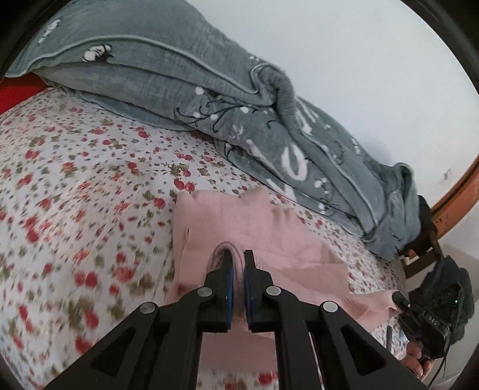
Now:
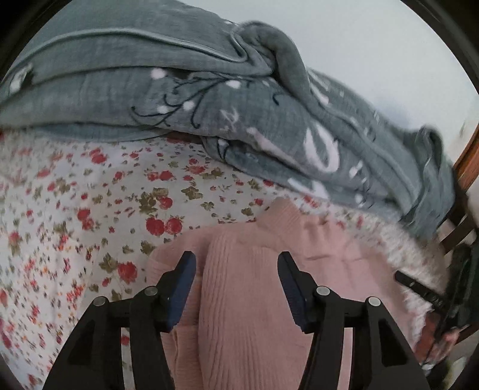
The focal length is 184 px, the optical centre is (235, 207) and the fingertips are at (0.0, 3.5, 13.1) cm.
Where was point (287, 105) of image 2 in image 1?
[276, 129]
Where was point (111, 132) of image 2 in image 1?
[153, 118]
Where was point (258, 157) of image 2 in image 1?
[250, 160]
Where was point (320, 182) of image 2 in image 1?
[290, 187]
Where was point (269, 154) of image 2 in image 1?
[257, 160]
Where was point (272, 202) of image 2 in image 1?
[253, 190]
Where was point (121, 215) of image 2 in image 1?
[158, 172]
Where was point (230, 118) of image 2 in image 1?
[238, 131]
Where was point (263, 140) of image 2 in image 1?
[255, 149]
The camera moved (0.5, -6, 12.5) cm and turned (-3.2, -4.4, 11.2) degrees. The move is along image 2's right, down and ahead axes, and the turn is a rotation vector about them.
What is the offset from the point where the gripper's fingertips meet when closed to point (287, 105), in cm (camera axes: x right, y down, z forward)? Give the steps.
Match in image 1: (276, 129)
Lens distortion: too large to triangulate
Estimated depth ≈ 22.1 cm
Right of the camera ≈ 7.3 cm
Down from the camera ≈ -14.2 cm
From the fingertips = (right, down, depth) - fingertips = (7.3, -14.2, 22.1) - (0.0, 3.5, 13.1) = (7.3, -17.7, 9.0) cm
Between the fingers? no
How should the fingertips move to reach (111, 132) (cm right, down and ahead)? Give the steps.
Match in image 1: (153, 118)
Lens distortion: too large to triangulate
Estimated depth ≈ 22.1 cm
Right of the camera ≈ -19.5 cm
Down from the camera ≈ -11.8 cm
From the fingertips = (right, down, depth) - fingertips = (-19.5, -11.8, 22.1) - (0.0, 3.5, 13.1) = (-19.5, -15.3, 9.0) cm
Between the fingers? no
